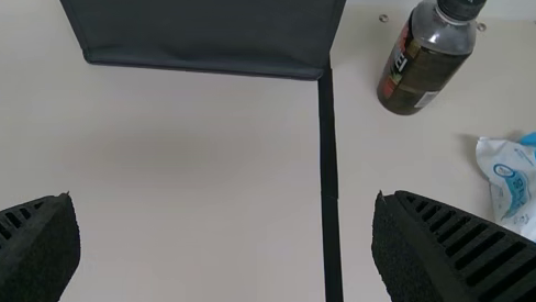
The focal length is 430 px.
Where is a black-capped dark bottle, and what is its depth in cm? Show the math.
Location: (426, 58)
Endpoints: (402, 31), (464, 61)
Span in the image = √((464 - 402)² + (61 - 31)²) = 69 px
Physical span ≈ 6.9 cm
Distance from the camera = focal length · physical span / span in the image = 430 · 6.9 / 69 = 43.0 cm
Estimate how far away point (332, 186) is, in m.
0.480
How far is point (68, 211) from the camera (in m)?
0.107
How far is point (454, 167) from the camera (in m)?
0.502
